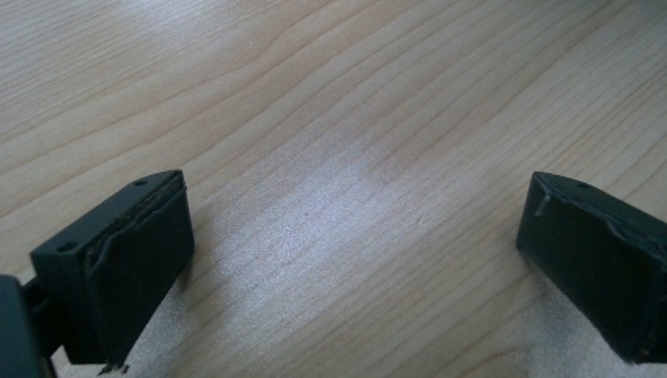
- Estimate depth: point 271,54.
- 4.9 inches
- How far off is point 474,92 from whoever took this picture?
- 4.7 inches
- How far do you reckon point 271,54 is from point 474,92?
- 2.9 inches
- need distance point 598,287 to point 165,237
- 3.5 inches
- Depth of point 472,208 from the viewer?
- 4.0 inches
